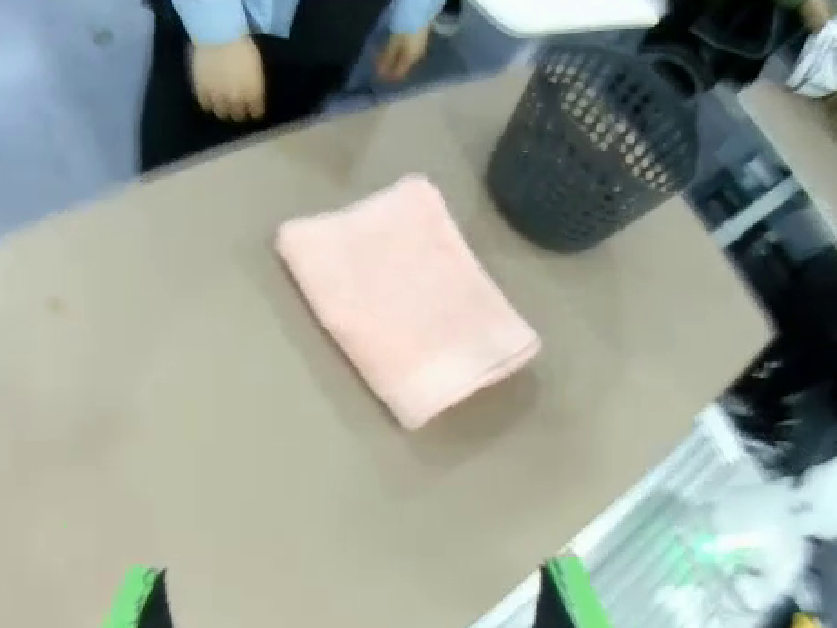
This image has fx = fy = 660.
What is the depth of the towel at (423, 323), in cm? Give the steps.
Actual size ≈ 24.0 cm
Endpoints: (345, 207), (471, 394)
Size in pixels = sqrt((471 - 345)^2 + (394 - 207)^2) = 225 px
Depth = focal length * actual size / size in pixels = 660 * 24.0 / 225 = 70.4 cm
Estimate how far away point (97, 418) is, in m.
0.59
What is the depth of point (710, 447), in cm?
101.5
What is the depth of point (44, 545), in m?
0.53
